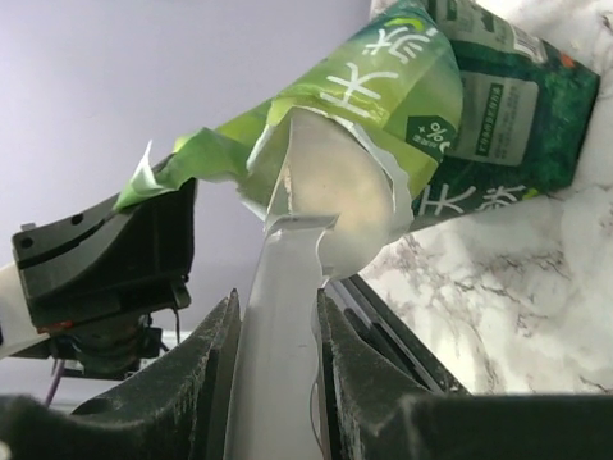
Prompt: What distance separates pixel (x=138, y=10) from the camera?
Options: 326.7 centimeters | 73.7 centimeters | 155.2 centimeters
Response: 73.7 centimeters

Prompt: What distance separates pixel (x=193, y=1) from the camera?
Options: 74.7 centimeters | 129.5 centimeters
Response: 74.7 centimeters

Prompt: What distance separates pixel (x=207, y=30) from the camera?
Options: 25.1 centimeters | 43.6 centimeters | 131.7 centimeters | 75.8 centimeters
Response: 75.8 centimeters

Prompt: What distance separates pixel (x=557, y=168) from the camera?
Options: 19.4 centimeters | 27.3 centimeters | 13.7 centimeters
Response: 27.3 centimeters

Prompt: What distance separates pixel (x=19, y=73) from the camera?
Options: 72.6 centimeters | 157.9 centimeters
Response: 72.6 centimeters

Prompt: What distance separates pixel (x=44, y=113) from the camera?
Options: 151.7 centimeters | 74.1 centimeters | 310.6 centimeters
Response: 74.1 centimeters

